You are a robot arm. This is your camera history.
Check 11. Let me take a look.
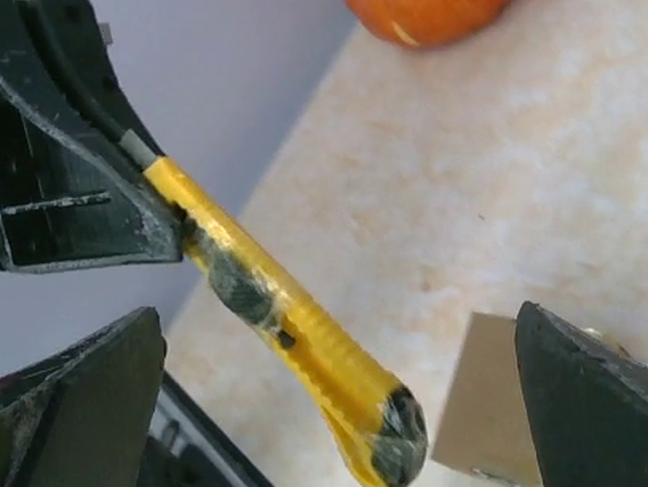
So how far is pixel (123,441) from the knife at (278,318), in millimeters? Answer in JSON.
{"estimate_mm": 65}
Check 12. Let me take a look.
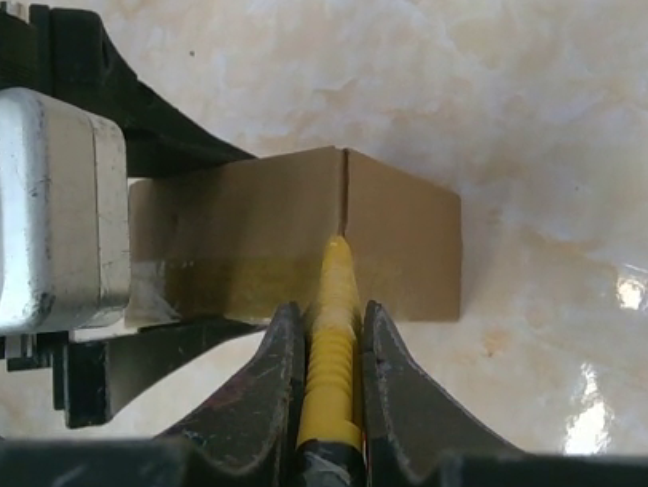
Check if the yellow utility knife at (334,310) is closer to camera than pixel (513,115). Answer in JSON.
{"estimate": true}
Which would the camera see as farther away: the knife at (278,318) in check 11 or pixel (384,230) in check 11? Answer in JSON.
{"estimate": "pixel (384,230) in check 11"}
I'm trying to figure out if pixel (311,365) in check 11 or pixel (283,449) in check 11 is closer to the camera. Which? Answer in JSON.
{"estimate": "pixel (311,365) in check 11"}
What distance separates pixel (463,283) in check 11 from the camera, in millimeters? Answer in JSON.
{"estimate_mm": 555}
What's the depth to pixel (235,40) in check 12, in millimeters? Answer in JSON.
{"estimate_mm": 389}
